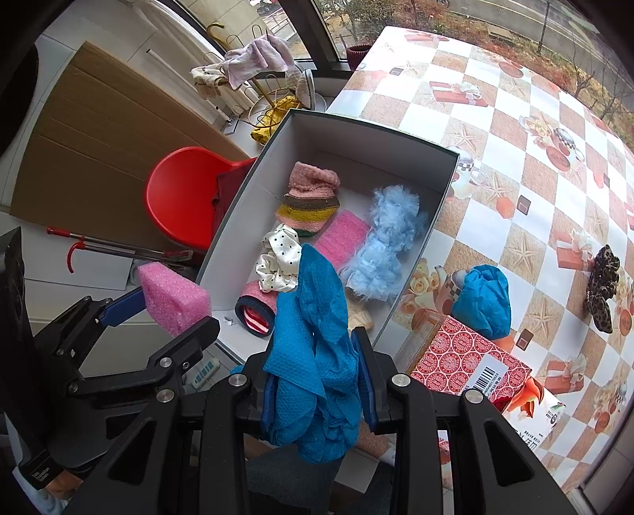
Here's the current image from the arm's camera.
farther from camera: the spot at 339,66 than the spot at 163,232? (yes/no)
=> Yes.
0.1 meters — is the spot at 440,262 closer than that to the camera? (yes/no)
=> No.
Would you say the spot at 408,201 lies more than 0.37 meters from where the camera is? (yes/no)
=> No.
